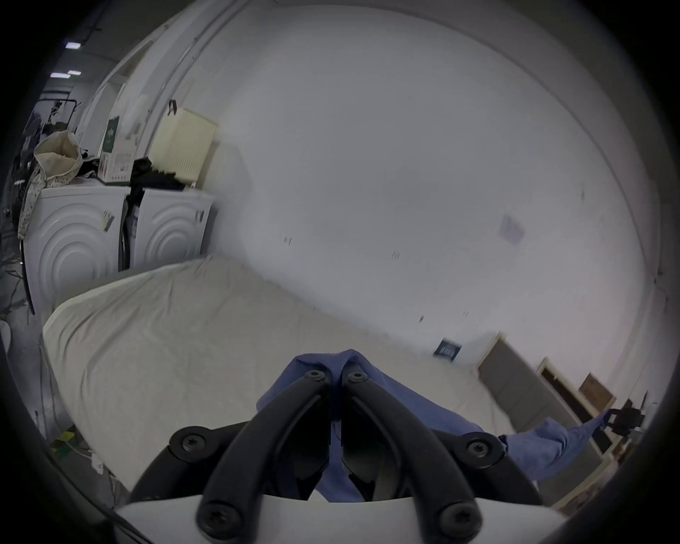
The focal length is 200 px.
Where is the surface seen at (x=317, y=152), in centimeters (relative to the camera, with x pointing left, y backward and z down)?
(14.1, -110.4, -74.7)

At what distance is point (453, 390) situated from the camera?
0.827 meters

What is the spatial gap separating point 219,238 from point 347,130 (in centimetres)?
116.3

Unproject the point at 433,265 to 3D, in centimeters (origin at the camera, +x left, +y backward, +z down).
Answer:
(-55.9, -113.1, -4.8)

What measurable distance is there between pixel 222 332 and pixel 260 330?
0.504 ft

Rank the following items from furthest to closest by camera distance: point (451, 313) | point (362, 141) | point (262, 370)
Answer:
point (451, 313) → point (362, 141) → point (262, 370)

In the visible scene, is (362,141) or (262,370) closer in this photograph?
(262,370)

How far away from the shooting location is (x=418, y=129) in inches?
38.57

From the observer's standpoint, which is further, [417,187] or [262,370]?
[417,187]

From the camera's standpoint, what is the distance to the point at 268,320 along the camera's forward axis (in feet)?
2.689

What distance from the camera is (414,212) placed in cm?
109.2

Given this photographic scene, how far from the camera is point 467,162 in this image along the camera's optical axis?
0.971m

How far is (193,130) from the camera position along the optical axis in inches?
33.19

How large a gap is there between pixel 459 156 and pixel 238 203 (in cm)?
148.6

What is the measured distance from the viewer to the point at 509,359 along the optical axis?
0.859m

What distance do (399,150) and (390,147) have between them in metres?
0.057

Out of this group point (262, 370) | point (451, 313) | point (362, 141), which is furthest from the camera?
point (451, 313)

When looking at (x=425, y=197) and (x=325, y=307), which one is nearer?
(x=425, y=197)

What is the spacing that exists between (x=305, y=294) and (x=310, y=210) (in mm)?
530

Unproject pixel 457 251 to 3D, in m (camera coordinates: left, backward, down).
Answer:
(-0.709, -1.093, -0.130)

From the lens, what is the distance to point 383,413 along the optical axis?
60 mm

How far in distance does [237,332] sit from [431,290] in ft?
3.502

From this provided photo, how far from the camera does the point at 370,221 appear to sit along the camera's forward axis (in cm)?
114.1
